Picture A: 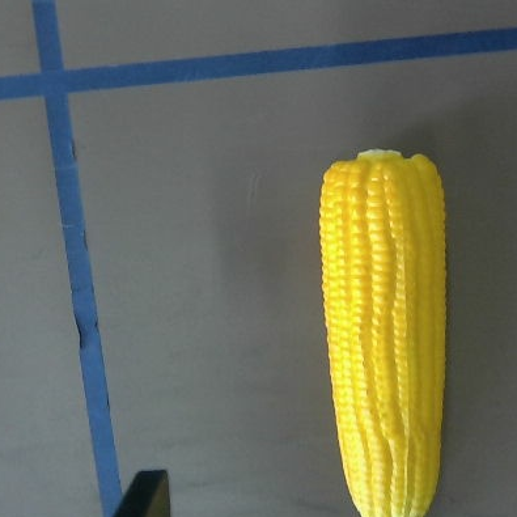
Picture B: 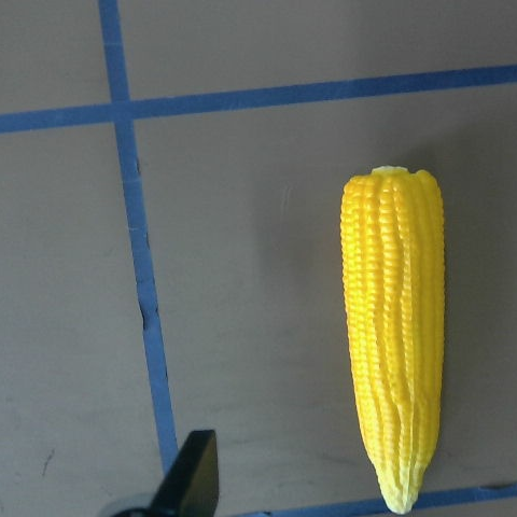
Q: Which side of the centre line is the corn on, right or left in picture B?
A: Right.
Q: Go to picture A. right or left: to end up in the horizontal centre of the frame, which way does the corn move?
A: Left.
